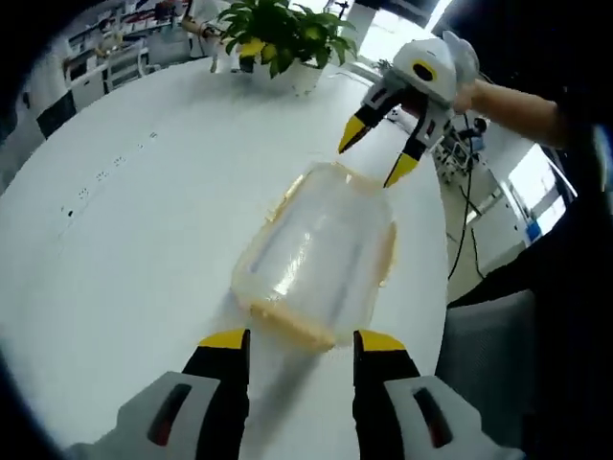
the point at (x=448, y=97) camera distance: 0.133 meters
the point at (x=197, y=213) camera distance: 0.223 meters
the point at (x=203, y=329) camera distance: 0.162 meters
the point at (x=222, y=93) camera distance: 0.409 meters
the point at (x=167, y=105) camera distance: 0.329 meters
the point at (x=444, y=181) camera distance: 2.549 meters
